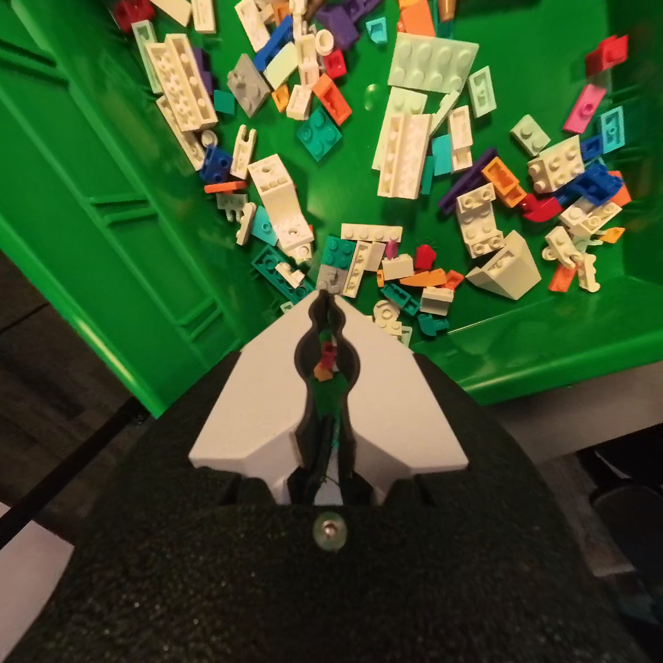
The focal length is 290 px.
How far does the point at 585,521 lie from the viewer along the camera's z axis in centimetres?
136.0

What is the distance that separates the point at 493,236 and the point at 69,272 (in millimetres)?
172

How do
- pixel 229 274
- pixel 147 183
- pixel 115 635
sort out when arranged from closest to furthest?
pixel 115 635, pixel 147 183, pixel 229 274

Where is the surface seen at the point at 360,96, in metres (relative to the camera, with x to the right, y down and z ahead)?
(0.013, -0.107, 0.132)

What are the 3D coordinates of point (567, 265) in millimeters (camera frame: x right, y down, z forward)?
(122, -34, 154)

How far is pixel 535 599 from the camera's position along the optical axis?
0.044 metres

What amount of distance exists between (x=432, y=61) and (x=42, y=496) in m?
0.557

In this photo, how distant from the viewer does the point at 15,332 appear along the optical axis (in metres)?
1.154

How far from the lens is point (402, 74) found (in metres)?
0.122

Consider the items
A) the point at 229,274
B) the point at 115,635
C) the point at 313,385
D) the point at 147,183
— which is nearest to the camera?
the point at 115,635

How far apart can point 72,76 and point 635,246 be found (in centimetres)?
24.9

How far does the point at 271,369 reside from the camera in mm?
89

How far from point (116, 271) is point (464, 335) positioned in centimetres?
17.2

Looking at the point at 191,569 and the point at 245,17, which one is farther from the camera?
the point at 245,17

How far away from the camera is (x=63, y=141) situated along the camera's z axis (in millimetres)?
90

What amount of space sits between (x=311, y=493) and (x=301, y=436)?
0.221ft

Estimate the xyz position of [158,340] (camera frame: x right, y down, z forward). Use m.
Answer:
(-0.060, 0.003, 0.101)

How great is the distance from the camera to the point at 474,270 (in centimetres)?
16.1

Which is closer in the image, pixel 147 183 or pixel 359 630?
pixel 359 630

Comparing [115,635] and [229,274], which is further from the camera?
[229,274]

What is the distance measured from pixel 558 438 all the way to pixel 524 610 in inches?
8.90

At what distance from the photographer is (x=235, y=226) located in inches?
6.47

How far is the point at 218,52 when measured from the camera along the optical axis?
0.129 metres
